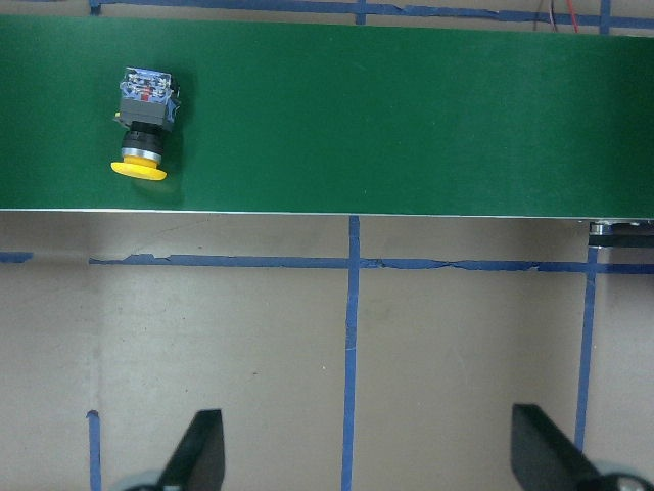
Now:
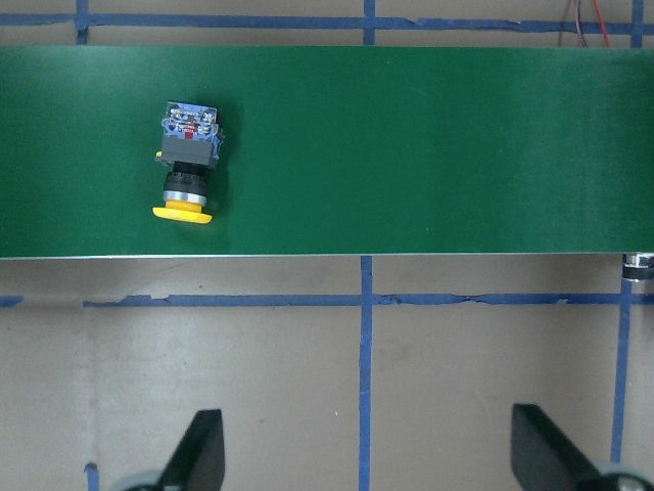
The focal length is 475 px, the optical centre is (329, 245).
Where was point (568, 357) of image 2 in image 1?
[538, 320]
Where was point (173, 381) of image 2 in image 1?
[172, 334]
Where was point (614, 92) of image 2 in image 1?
[579, 72]
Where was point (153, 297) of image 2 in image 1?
[155, 256]
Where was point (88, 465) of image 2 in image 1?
[90, 412]
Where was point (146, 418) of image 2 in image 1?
[146, 370]
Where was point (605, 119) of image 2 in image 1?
[570, 96]
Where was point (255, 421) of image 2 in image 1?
[248, 374]
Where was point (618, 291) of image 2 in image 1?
[585, 260]
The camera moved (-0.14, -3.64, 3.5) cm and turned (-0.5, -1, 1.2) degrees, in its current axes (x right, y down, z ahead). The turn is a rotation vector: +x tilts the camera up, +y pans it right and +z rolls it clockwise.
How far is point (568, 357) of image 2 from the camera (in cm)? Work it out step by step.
In image 1: (538, 320)
Lens distortion: small
Without the rotation = (538, 320) rotated by (0.5, 1, -1.2) degrees = (549, 312)
Shift in y = 312 - 357 = -45 px
Pixels from centre = 312 - 245 = 67 px
Depth = (focal length × move down - pixels from centre × move ahead) / shift = (475 × (-3.64) - 67 × 3.5) / (-45) = (-1729 - 234.5) / (-45) = -1963.5 / (-45) = 43.6 cm
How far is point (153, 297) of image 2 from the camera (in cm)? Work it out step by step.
In image 1: (155, 256)
Lens distortion: small
Without the rotation = (155, 256) rotated by (0.5, 1, -1.2) degrees = (165, 255)
Shift in y = 255 - 297 = -42 px
Pixels from centre = 255 - 245 = 10 px
Depth = (focal length × move down - pixels from centre × move ahead) / shift = (475 × (-3.64) - 10 × 3.5) / (-42) = (-1729 - 35) / (-42) = -1764 / (-42) = 42.0 cm
